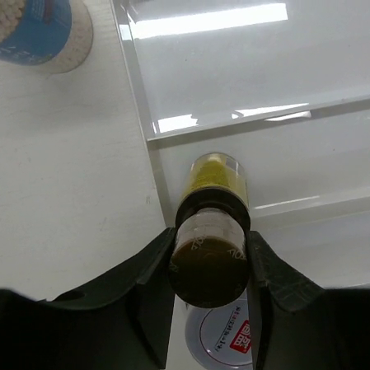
Which side of the fingers is the white tray @ (143, 99) on, and how far over (cm)? Round it. Format: JSON Count right as positive.
Answer:
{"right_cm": -6}
Give me the fingertip distance to the tiny yellow bottle @ (216, 177). Give it in cm. Round it. Format: JSON
Answer:
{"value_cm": 4}
